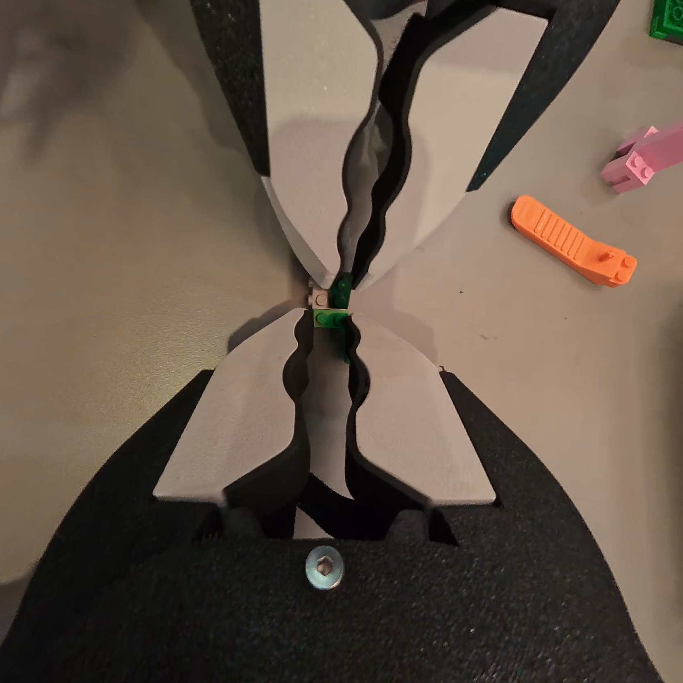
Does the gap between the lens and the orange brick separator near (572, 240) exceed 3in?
yep
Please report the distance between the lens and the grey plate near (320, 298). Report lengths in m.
It's 0.146m away.
